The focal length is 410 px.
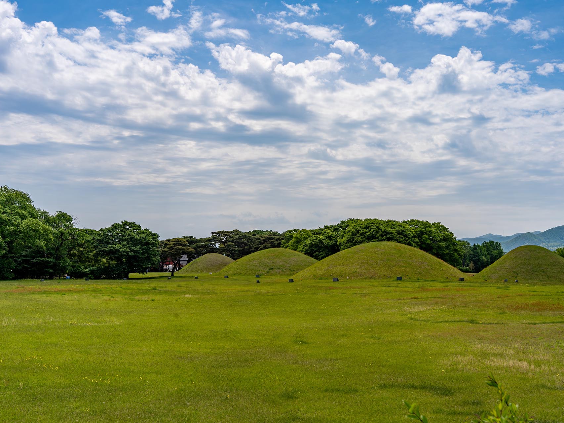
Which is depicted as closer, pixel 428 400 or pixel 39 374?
pixel 428 400

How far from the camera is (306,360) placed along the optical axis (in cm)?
2325

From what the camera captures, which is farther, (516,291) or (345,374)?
(516,291)

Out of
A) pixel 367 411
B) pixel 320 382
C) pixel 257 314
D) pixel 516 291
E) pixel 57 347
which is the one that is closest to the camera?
pixel 367 411

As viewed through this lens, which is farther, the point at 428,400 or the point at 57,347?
the point at 57,347

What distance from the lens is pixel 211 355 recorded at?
80.3ft

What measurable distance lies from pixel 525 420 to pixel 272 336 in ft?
86.7

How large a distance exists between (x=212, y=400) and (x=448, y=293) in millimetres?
52817

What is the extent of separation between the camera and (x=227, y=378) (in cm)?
1991

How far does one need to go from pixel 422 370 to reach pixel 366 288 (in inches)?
2101

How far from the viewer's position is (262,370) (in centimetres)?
2114

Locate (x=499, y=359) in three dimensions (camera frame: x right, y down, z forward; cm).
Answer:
(1185, 809, 2220)

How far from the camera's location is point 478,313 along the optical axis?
4093cm

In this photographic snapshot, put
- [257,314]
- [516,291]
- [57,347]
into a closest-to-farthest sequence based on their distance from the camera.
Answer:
[57,347], [257,314], [516,291]

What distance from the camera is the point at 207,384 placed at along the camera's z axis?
18900 millimetres

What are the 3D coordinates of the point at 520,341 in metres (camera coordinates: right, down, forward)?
(15.73, 8.61, 26.91)

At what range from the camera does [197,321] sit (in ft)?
123

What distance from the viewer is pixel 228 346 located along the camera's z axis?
2707 cm

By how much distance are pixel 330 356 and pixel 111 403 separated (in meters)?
12.3

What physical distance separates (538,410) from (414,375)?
5.81 meters

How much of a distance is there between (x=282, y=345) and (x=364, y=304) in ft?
84.4

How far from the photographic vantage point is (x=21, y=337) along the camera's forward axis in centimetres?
2822

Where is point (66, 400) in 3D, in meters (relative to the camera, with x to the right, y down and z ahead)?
(-8.62, 7.60, 16.77)
